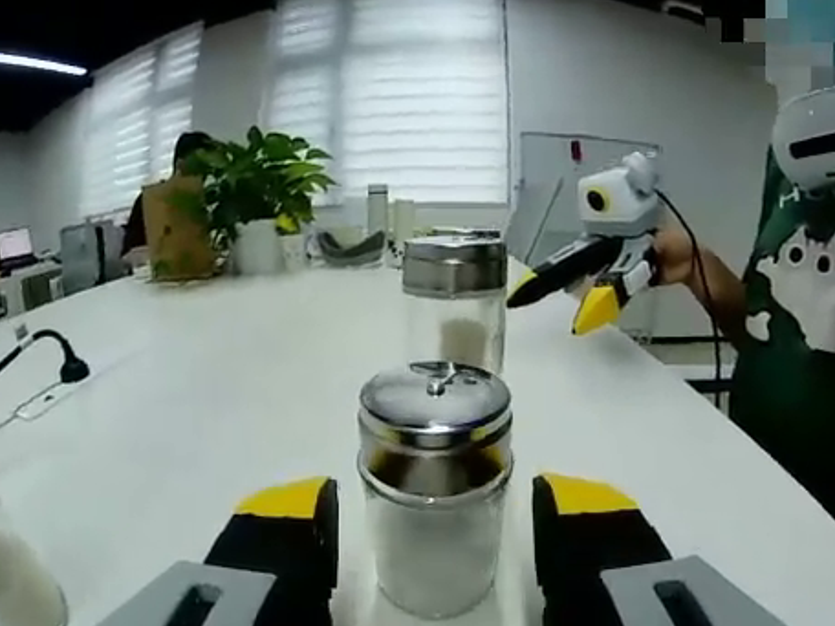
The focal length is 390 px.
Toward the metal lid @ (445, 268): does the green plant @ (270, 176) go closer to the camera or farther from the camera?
closer

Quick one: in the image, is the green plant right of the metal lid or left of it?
left

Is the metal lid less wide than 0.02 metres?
no

